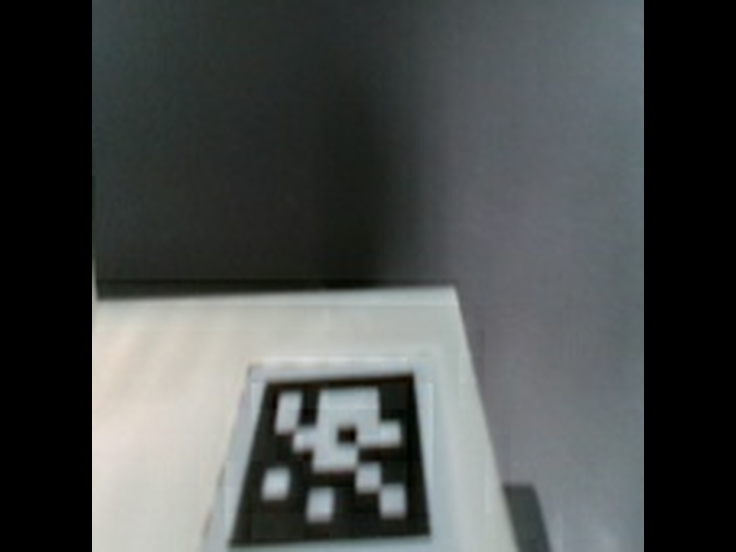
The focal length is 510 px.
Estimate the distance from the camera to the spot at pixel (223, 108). Close to 0.095 m.
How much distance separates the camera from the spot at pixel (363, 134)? Maybe 0.096 m.
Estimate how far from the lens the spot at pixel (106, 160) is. Roughly 0.098 m from the viewpoint.
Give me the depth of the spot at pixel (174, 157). Estimated at 0.098 m.
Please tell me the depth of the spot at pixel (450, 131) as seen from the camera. Maybe 0.095 m.
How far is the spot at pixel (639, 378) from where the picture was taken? Depth: 0.105 m.
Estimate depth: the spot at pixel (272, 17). 0.092 m or so.
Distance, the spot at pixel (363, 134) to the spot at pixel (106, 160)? About 0.048 m, straight-line.
